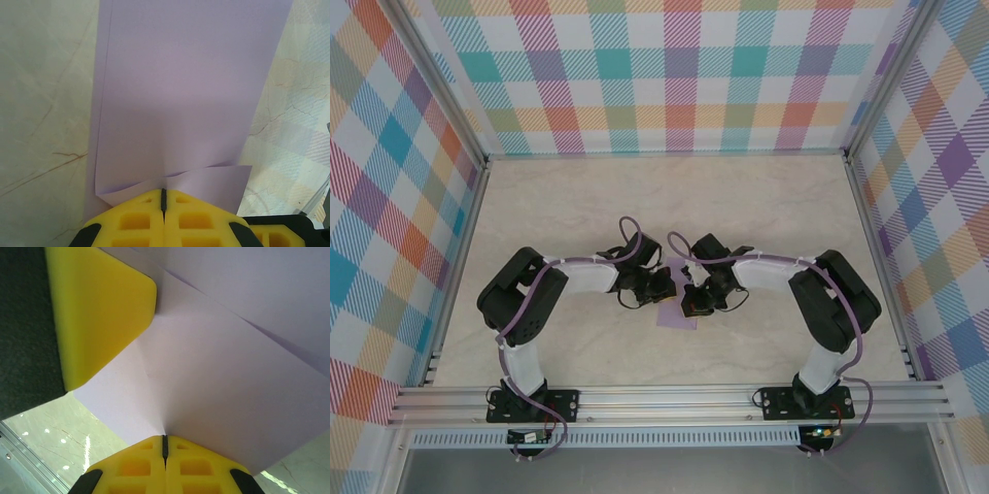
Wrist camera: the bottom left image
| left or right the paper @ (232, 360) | right |
